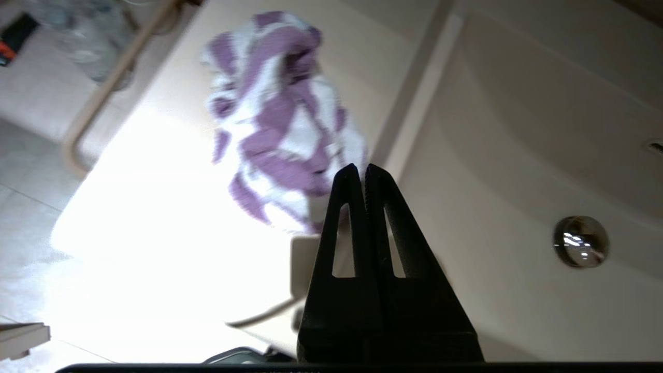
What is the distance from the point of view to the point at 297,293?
0.937ft

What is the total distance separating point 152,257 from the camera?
27.5cm

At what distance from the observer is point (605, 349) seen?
391 millimetres

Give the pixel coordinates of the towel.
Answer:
(279,119)
